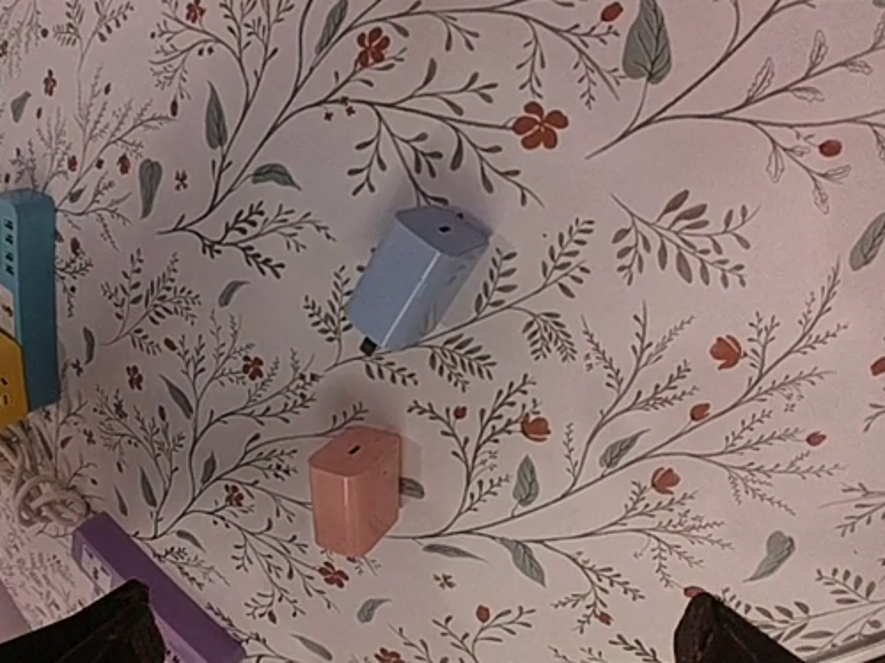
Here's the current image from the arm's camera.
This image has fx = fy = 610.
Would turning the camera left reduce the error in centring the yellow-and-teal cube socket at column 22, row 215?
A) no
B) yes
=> B)
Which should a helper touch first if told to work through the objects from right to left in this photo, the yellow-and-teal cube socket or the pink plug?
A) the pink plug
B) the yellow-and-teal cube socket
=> A)
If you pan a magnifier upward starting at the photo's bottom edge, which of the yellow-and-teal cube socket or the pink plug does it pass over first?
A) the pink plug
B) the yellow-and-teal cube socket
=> A)
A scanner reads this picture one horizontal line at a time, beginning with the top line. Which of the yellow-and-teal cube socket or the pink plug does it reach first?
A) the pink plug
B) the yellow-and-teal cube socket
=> B)
